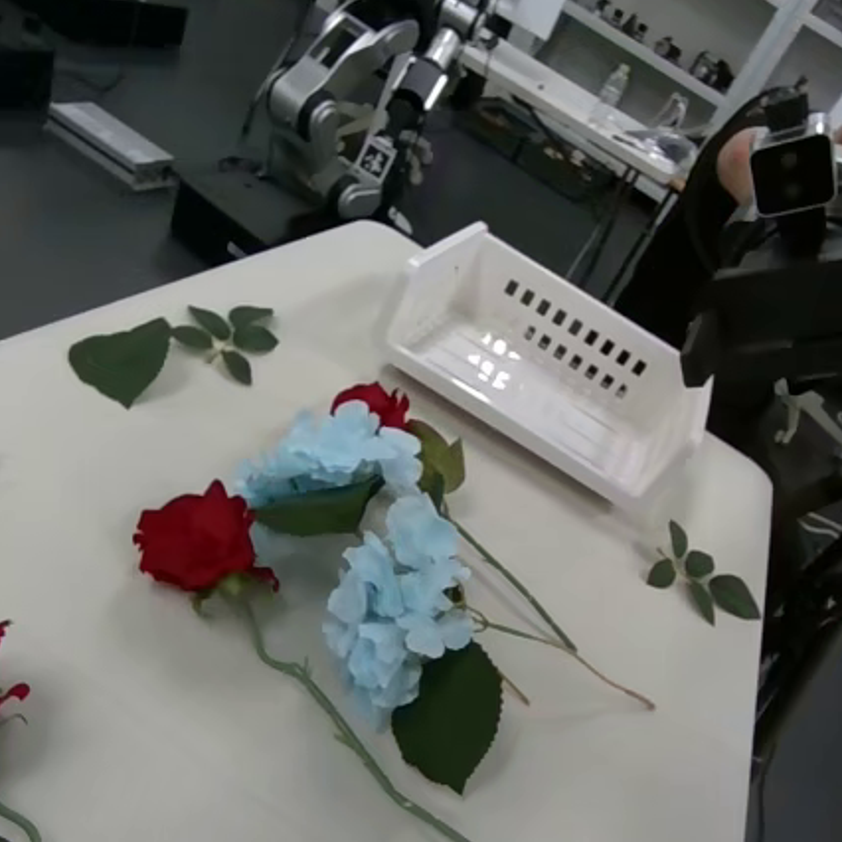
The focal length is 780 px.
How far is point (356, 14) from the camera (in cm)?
211.7
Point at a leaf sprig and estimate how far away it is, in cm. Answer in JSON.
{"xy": [696, 572], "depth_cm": 85.1}
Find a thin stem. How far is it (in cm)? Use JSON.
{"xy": [242, 607], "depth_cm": 55.5}
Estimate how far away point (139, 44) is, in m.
3.458
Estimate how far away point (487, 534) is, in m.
0.742
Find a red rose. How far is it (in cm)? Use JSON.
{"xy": [212, 536], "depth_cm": 50.9}
